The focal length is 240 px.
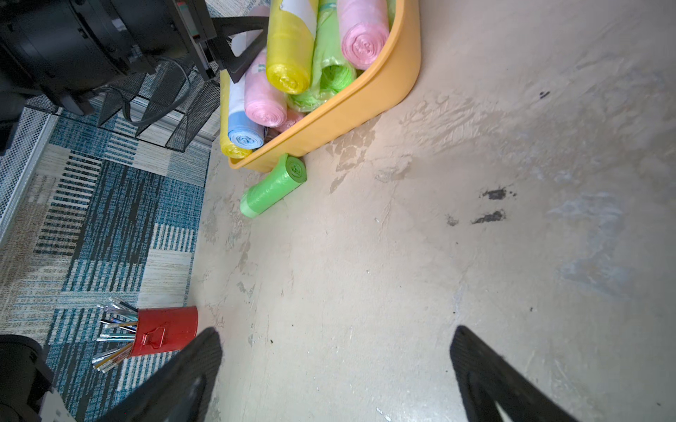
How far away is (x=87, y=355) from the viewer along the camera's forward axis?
21.85 inches

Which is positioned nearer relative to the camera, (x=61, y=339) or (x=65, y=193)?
(x=61, y=339)

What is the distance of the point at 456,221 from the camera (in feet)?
0.678

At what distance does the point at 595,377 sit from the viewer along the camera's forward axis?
5.34 inches

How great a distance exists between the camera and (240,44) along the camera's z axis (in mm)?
294

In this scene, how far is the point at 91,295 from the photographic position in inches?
22.80

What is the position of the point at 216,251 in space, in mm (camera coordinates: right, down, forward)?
(-284, 96, 575)

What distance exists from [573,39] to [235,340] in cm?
55.4

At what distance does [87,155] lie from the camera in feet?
2.052

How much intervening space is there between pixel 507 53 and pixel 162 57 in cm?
31.2

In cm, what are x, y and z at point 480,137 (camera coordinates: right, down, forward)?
(12.8, -5.9, 20.8)

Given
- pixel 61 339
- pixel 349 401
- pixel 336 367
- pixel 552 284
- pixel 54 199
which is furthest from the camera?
pixel 54 199

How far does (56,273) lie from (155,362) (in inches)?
12.13

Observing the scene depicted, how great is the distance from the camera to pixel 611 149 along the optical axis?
0.498 ft

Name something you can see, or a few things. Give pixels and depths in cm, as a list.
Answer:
- green roll [272, 186]: 37.5 cm

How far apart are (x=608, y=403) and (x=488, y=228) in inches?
4.24

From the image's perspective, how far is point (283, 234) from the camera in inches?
15.39

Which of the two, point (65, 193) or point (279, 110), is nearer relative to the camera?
point (279, 110)
